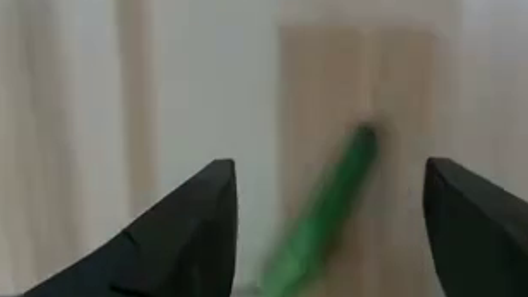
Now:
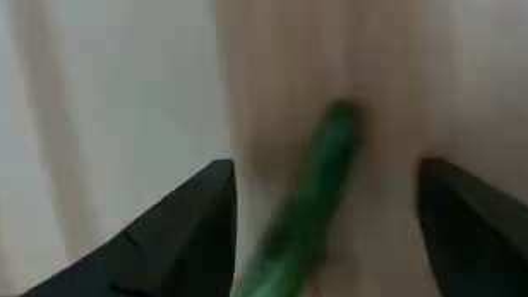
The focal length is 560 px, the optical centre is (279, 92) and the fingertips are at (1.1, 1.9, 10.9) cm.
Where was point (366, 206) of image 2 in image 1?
[376, 205]
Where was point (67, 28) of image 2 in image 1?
[160, 44]
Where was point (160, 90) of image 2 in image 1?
[225, 100]
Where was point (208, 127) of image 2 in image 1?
[258, 134]
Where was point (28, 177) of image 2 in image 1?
[108, 158]
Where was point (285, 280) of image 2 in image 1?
[308, 257]
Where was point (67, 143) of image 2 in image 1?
[145, 134]
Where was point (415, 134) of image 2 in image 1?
[420, 154]
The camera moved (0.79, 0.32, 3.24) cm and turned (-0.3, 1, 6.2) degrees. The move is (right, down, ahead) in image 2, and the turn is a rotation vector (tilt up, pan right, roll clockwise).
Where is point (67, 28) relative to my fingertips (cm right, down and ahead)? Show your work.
Match in image 1: (160, 44)
Lens distortion: small
Without the rotation = (160, 44) rotated by (0.3, -1, -6.2) degrees = (145, 55)
Parallax in x = 145 − 67 = 78 px
Pixels from centre = 145 − 279 = -134 px
Depth = (focal length × move right − pixels from centre × move ahead) / parallax = (560 × 0.79 − (-134) × 3.24) / 78 = (442.4 − (-434.16)) / 78 = 876.56 / 78 = 11.2 cm
Right of the camera = (x − centre x) × depth / focal length = (67 − 279) × 11.2 / 560 = -4.2 cm
Down from the camera = (y − centre y) × depth / focal length = (28 − 92) × 11.2 / 560 = -1.3 cm
Offset = (right, down, depth) − fingertips = (-4.2, -1.3, 11.2) − (1.1, 1.9, 10.9) = (-5.3, -3.2, 0.3) cm
Between the fingers? no
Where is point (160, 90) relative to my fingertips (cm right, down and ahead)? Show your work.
Match in image 1: (225, 100)
Lens distortion: small
Without the rotation = (225, 100) rotated by (0.3, -1, -6.2) degrees = (216, 103)
Parallax in x = 216 − 160 = 56 px
Pixels from centre = 216 − 279 = -63 px
Depth = (focal length × move right − pixels from centre × move ahead) / parallax = (560 × 0.79 − (-63) × 3.24) / 56 = (442.4 − (-204.12)) / 56 = 646.52 / 56 = 11.5 cm
Right of the camera = (x − centre x) × depth / focal length = (160 − 279) × 11.5 / 560 = -2.4 cm
Down from the camera = (y − centre y) × depth / focal length = (90 − 92) × 11.5 / 560 = 0.0 cm
Offset = (right, down, depth) − fingertips = (-2.4, 0.0, 11.5) − (1.1, 1.9, 10.9) = (-3.5, -1.9, 0.6) cm
Between the fingers? maybe
